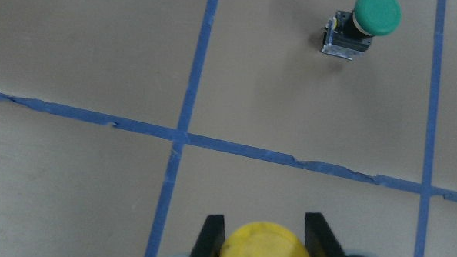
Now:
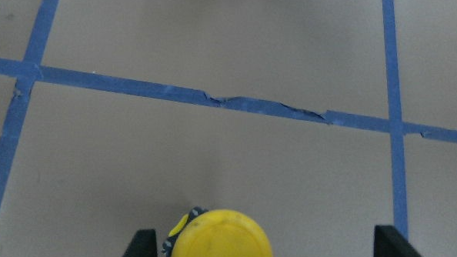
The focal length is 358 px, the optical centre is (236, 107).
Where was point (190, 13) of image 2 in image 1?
[286, 96]
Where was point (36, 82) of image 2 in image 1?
[185, 145]
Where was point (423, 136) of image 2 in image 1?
[445, 198]
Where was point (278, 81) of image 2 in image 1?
[345, 151]
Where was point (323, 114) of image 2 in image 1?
[374, 177]
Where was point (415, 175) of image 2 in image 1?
[434, 225]
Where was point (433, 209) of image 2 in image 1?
[443, 251]
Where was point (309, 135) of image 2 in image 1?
[362, 192]
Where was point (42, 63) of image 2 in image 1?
[189, 131]
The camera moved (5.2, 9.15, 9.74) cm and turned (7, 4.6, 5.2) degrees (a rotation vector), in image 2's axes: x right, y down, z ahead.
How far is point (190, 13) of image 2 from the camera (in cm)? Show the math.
Same point in image 1: (286, 96)
Lens distortion: small
Without the rotation = (286, 96) rotated by (-7, -4.6, -5.2) degrees = (258, 137)
Shift in y = 137 − 13 = 124 px
Pixels from centre = 137 − 107 = 30 px
Depth = (focal length × move down − pixels from centre × move ahead) / shift = (358 × 9.15 − 30 × 9.74) / 124 = (3275.7 − 292.2) / 124 = 2983.5 / 124 = 24.1 cm
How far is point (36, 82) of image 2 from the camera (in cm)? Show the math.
Same point in image 1: (185, 145)
Lens distortion: small
Without the rotation = (185, 145) rotated by (-7, -4.6, -5.2) degrees = (160, 197)
Shift in x = 160 − 36 = 124 px
Pixels from centre = 160 − 236 = -76 px
Depth = (focal length × move right − pixels from centre × move ahead) / shift = (358 × 5.2 − (-76) × 9.74) / 124 = (1861.6 − (-740.24)) / 124 = 2601.84 / 124 = 21.0 cm
